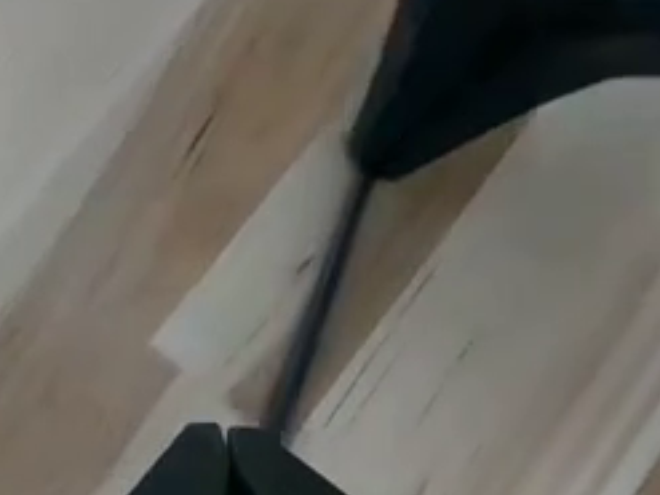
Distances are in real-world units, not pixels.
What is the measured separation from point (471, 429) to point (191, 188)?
9.8 centimetres

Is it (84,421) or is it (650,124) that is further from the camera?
(650,124)

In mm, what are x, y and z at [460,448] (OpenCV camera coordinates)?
(34, 53, 236)

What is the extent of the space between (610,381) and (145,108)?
14.7 cm

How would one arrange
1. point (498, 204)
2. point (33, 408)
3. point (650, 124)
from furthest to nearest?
point (650, 124)
point (498, 204)
point (33, 408)

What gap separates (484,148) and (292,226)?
59 mm

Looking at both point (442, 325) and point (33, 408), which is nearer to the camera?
point (33, 408)

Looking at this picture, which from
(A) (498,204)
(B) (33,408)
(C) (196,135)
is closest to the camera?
(B) (33,408)

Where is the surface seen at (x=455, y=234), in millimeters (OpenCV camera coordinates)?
(32, -3, 242)

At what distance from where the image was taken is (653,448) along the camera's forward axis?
25.8 cm

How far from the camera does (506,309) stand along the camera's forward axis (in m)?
0.246

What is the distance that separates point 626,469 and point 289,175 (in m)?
0.124

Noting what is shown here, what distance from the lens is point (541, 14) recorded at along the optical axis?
18.5cm

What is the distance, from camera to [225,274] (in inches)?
8.54

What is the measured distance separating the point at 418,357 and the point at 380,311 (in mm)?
16

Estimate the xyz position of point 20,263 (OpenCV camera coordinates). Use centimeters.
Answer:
(-7.4, 0.3, 19.8)

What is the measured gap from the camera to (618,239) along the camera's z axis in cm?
26.1

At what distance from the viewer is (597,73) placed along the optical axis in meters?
0.191

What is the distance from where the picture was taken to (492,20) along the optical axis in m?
0.190

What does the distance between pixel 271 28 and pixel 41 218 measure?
0.254ft

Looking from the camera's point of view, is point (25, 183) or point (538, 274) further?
point (538, 274)

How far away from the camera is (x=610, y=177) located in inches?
10.33

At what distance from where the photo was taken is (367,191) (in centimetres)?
23.4
